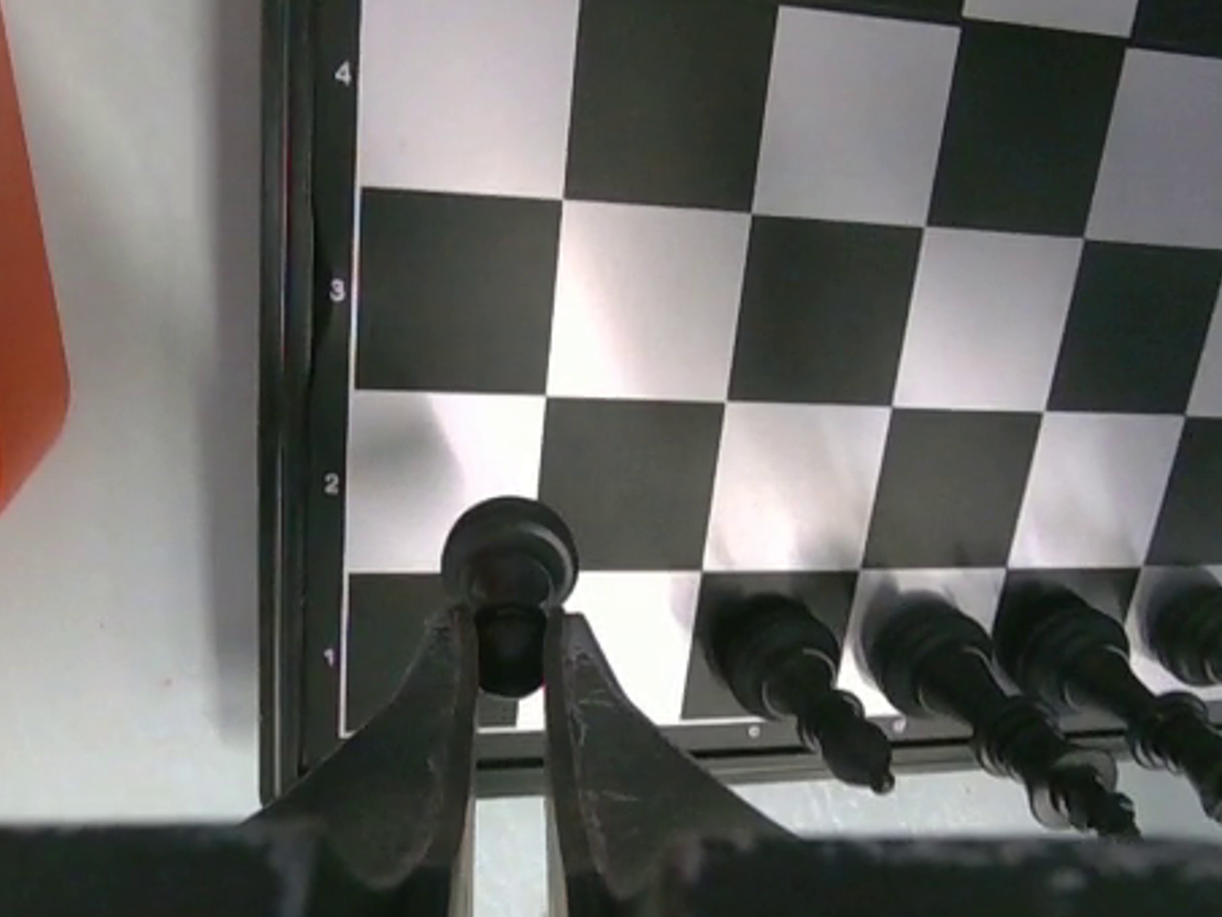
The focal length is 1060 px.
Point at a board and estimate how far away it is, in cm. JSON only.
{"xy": [852, 212], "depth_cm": 19.6}
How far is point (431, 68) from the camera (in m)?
0.17
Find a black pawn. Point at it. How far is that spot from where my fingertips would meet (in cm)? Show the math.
Where the fingertips would meet: at (515, 609), depth ≈ 14.9 cm
Black pawn: at (774, 653), depth ≈ 21.4 cm
Ahead = object depth - fingertip depth = 21.4 - 14.9 = 6.5 cm
Right of the fingertips ≈ 5.2 cm
Down from the fingertips ≈ 1.7 cm
Straight-line distance = √(ahead² + right² + down²) = √(6.5² + 5.2² + 1.7²) = 8.5 cm
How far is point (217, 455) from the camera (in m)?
0.21
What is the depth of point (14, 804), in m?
0.22
